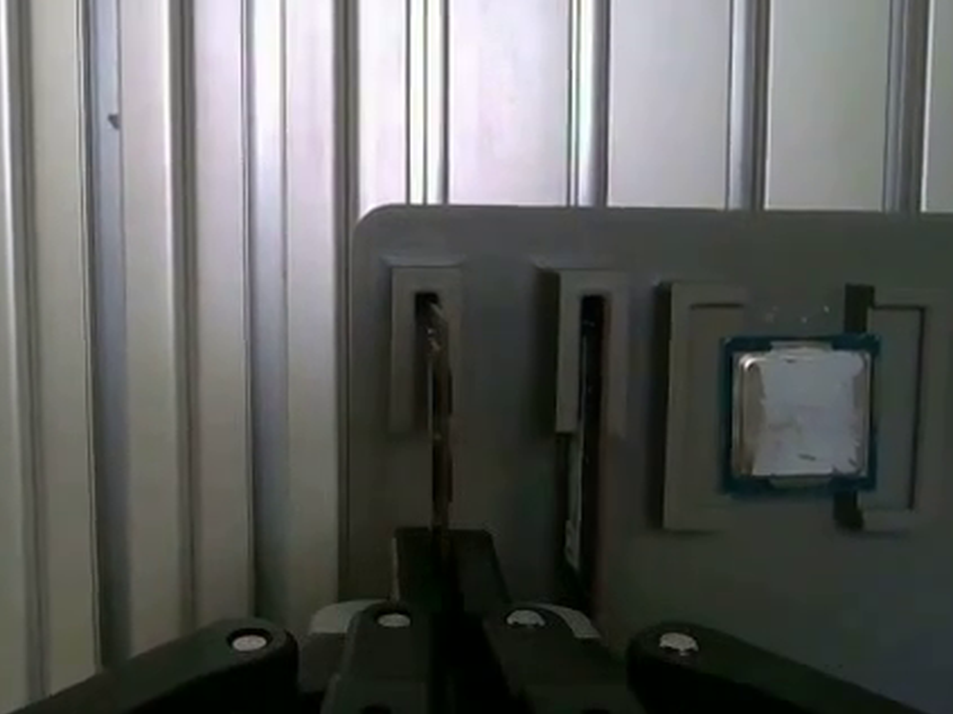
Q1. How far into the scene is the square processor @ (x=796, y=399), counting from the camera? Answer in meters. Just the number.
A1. 0.201

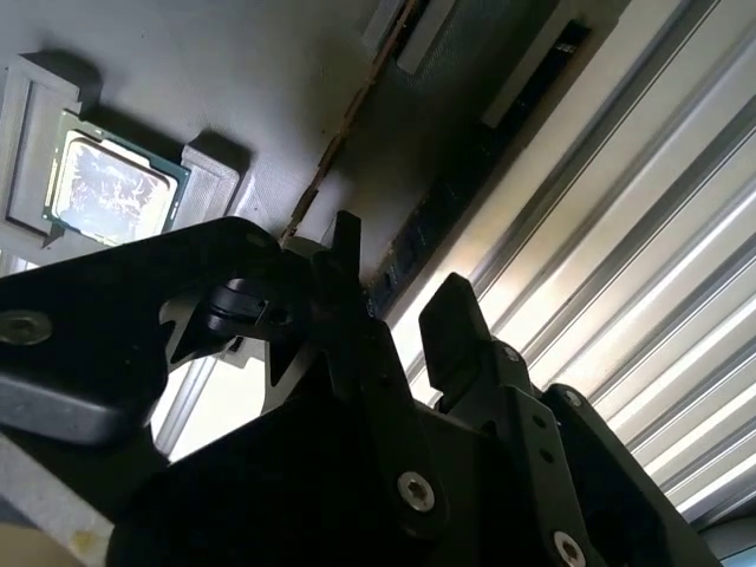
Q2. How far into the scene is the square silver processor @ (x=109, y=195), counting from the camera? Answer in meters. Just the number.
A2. 0.140

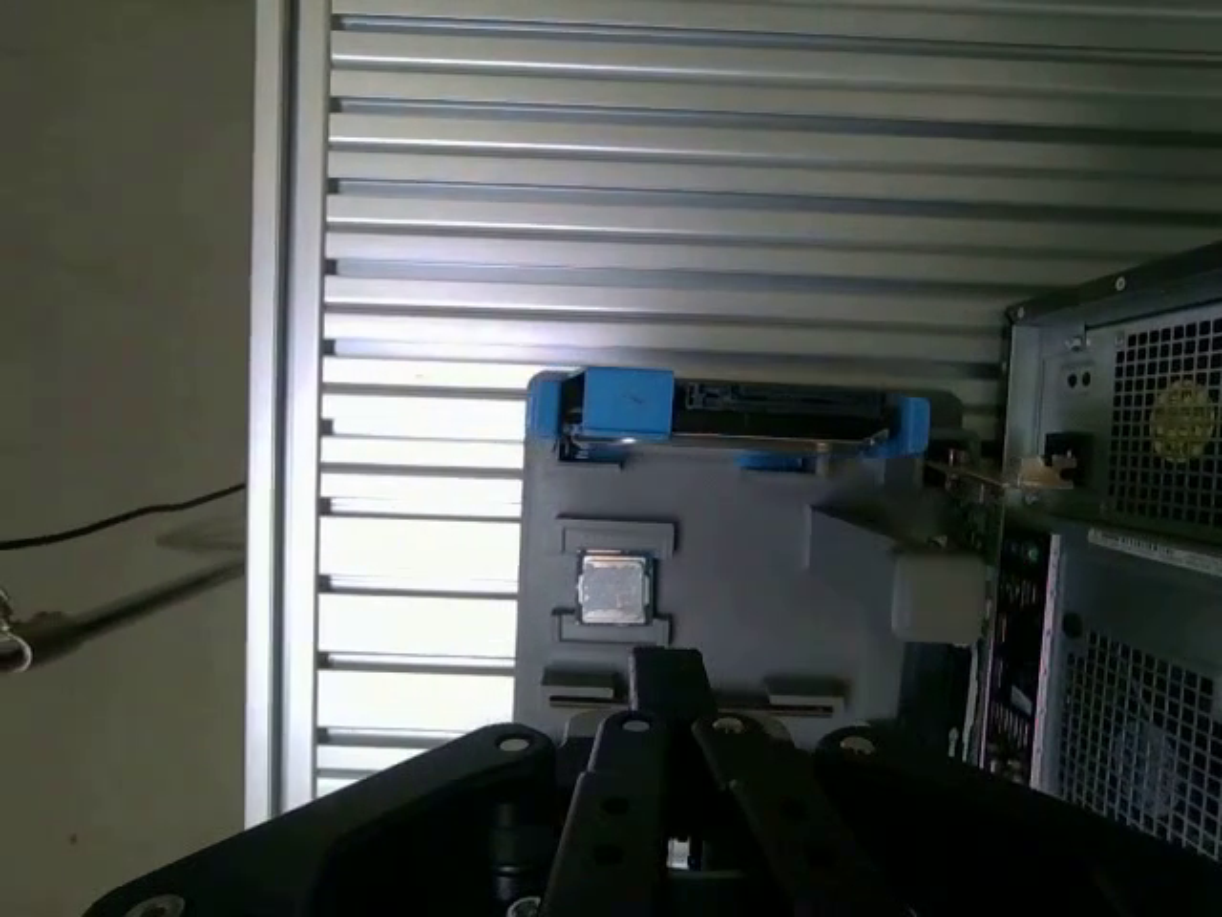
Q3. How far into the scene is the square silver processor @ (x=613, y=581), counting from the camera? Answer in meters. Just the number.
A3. 0.361

